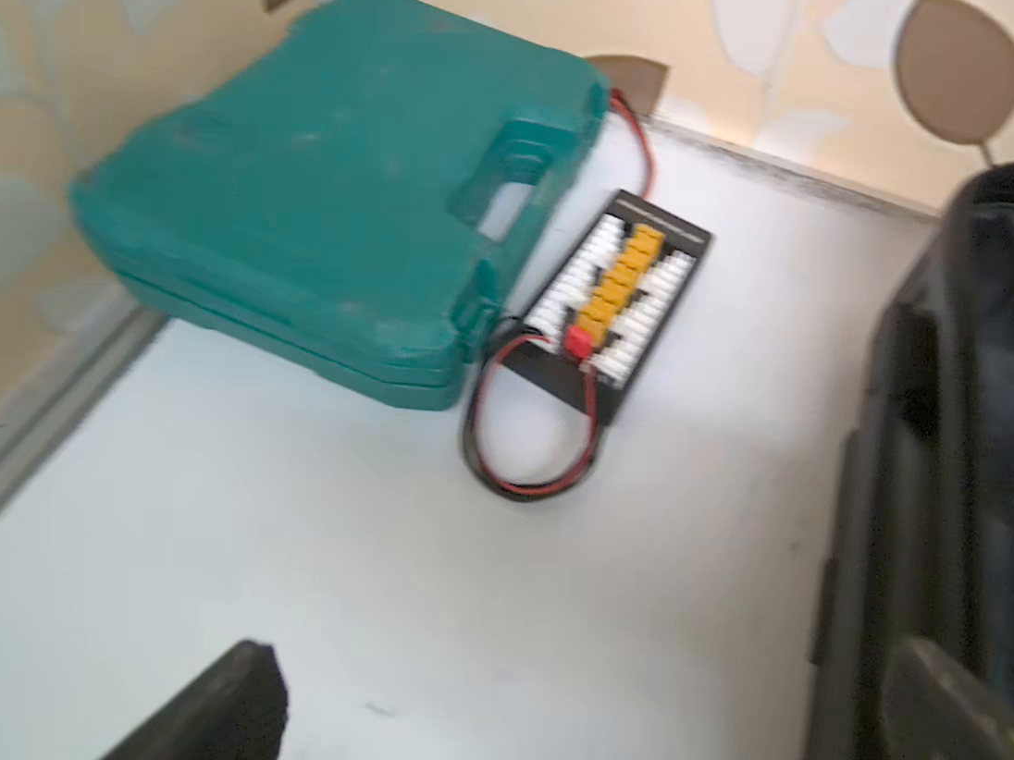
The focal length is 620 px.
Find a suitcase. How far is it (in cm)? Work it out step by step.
Position in the image: (282, 214)
Edges: (180, 108), (530, 249)
Span in pixels = √((530 - 180)² + (249 - 108)²) = 377 px
True span ≈ 18.2 cm
Depth = focal length · true span / span in pixels = 620 · 18.2 / 377 = 29.9 cm
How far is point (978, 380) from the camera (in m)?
0.207
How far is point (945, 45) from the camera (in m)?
0.409
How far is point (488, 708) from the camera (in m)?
0.227
